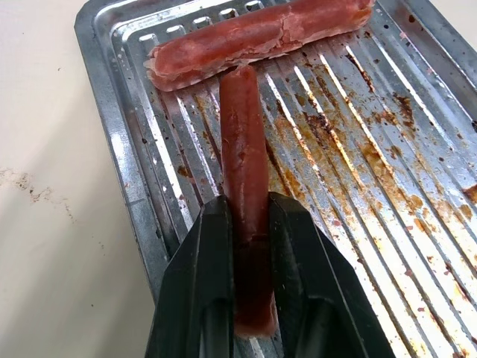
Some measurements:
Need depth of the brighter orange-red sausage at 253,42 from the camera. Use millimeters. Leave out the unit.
120
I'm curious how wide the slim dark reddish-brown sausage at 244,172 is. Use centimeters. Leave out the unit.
1.3
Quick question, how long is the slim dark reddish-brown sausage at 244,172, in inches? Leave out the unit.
3.8
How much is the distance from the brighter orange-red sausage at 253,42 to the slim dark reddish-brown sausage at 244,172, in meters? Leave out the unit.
0.058
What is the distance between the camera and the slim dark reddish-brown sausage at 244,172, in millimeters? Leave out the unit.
96
